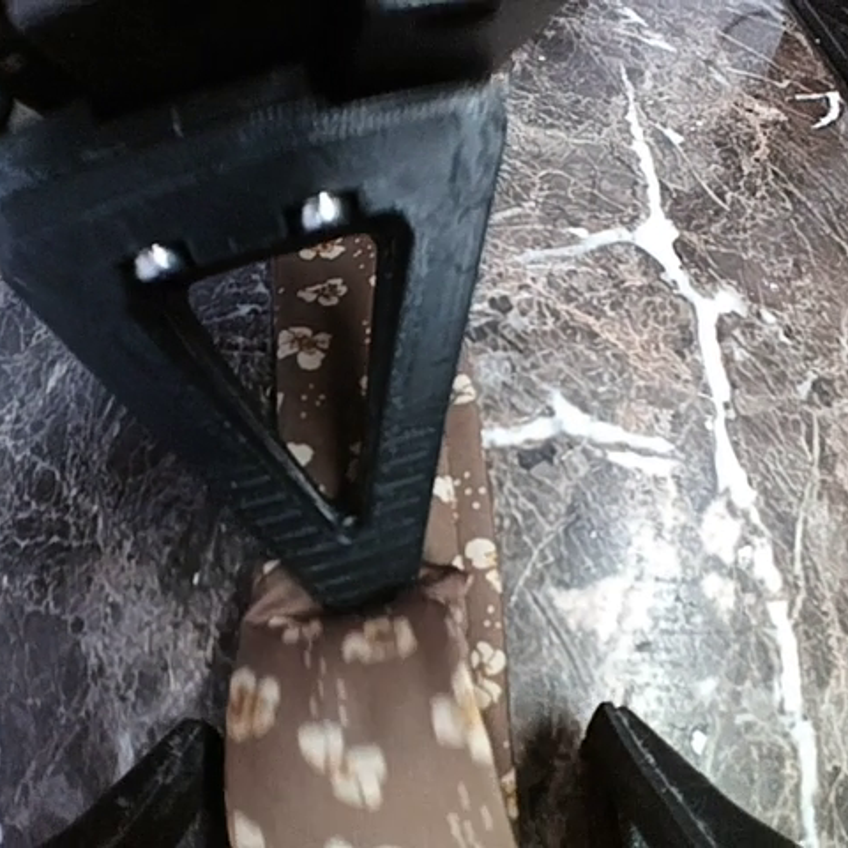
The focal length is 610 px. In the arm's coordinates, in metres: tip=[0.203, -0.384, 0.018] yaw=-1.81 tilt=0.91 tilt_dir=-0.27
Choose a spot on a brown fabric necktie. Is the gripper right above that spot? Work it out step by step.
Brown fabric necktie: at (373, 742)
Spot straight below the gripper: (407, 747)
Offset right in the picture ≈ -0.006 m
Offset up in the picture ≈ 0.002 m
Picture right, in the arm's axes = (cos(yaw), sin(yaw)) = (cos(-1.81), sin(-1.81)) = (-0.237, -0.972)
Picture up, in the arm's axes = (-sin(yaw), cos(yaw)) = (0.972, -0.237)
Move = offset right × picture right + offset up × picture up = -0.006 × (-0.237, -0.972) + 0.002 × (0.972, -0.237) = (0.003, 0.005) m
Target = tip + move = (0.203, -0.384) + (0.003, 0.005) = (0.206, -0.379) m
Length of the move = √(0.003² + 0.005²) = 0.006 m
Lined up (within 0.02 m)? 0.006 < 0.02, so yes
